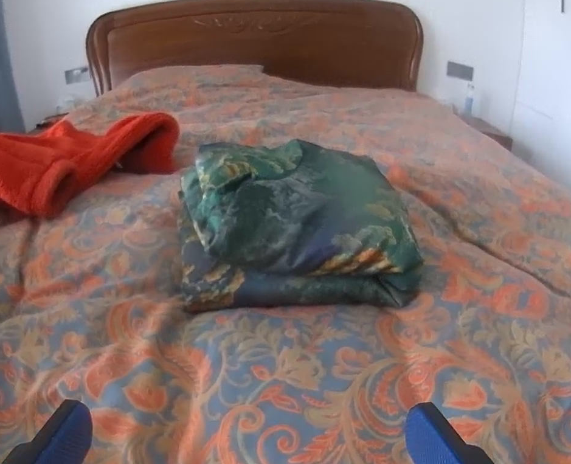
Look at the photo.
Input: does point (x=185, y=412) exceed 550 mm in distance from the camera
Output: no
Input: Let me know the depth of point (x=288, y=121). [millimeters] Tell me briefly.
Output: Measured from the camera, point (x=288, y=121) is 1155 mm away.
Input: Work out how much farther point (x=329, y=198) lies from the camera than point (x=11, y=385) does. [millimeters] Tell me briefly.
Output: The additional distance from the camera to point (x=329, y=198), beyond point (x=11, y=385), is 127 mm.
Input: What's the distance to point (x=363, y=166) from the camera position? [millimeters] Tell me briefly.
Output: Point (x=363, y=166) sits 459 mm from the camera.
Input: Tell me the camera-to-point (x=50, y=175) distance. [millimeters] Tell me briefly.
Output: Seen from the camera, point (x=50, y=175) lies at a depth of 534 mm.
